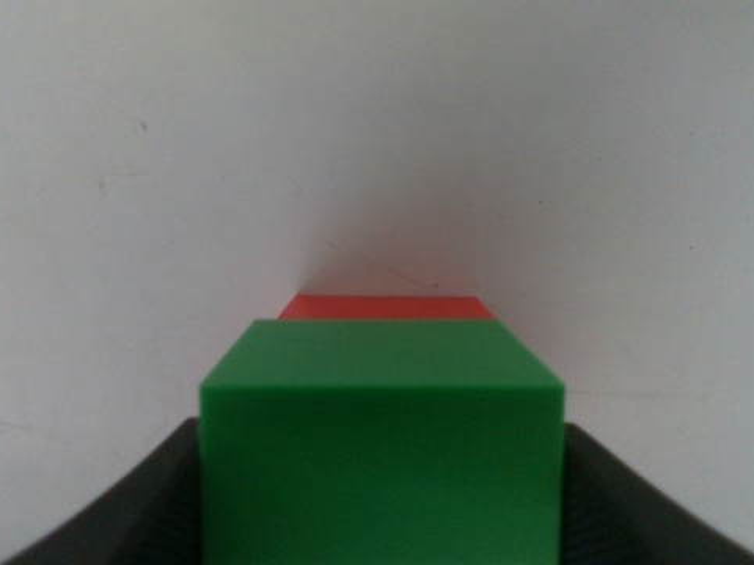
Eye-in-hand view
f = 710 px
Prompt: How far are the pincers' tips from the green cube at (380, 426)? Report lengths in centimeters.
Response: 1.2 centimeters

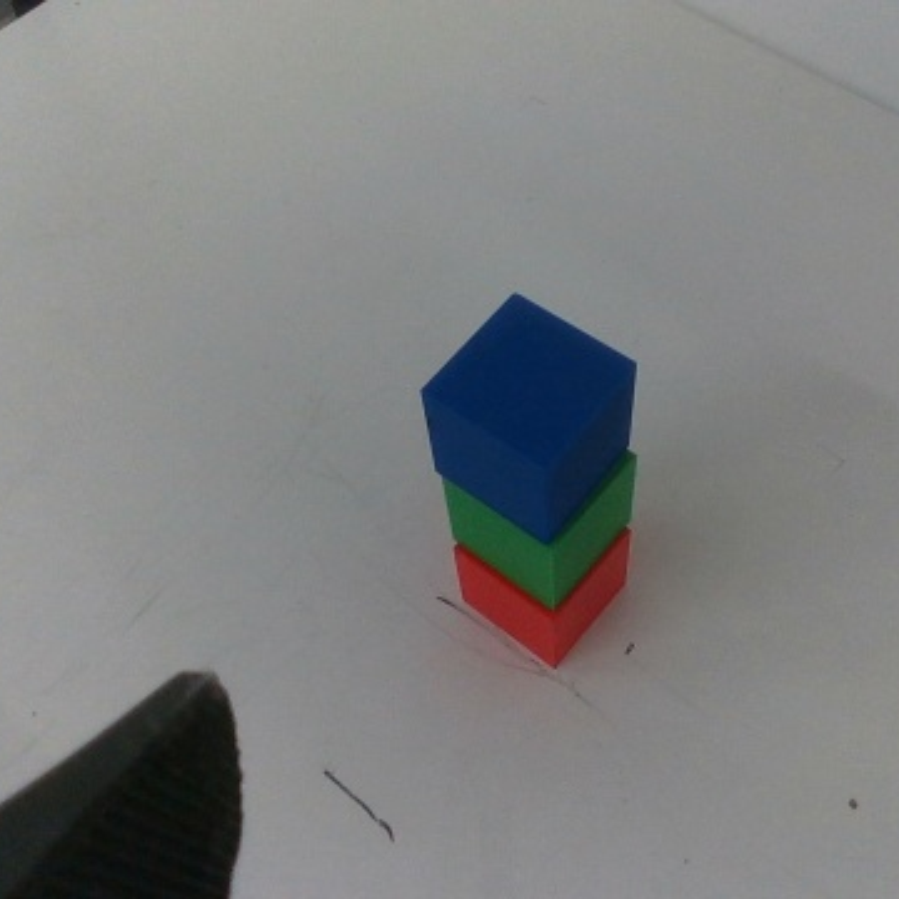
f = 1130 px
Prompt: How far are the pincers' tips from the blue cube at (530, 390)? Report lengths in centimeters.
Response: 23.6 centimeters

